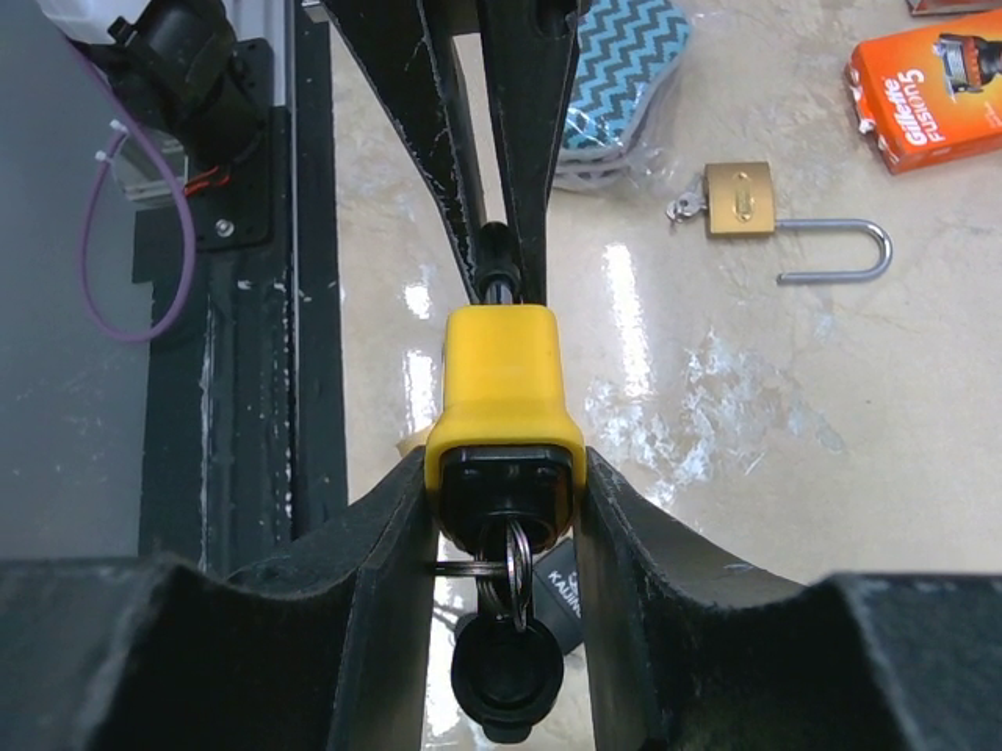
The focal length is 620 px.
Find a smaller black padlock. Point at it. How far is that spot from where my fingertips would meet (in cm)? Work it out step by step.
Where the fingertips would meet: at (507, 459), depth ~ 14.9 cm
Smaller black padlock: at (506, 668), depth ~ 11.8 cm
Ahead = object depth - fingertip depth = 11.8 - 14.9 = -3.1 cm
Right of the fingertips ~ 0.0 cm
Down from the fingertips ~ 3.7 cm
Straight-line distance = sqrt(ahead**2 + right**2 + down**2) = sqrt((-3.1)**2 + 0.0**2 + 3.7**2) = 4.8 cm
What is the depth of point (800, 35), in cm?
48.8
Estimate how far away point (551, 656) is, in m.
0.12
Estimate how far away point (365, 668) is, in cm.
7.0
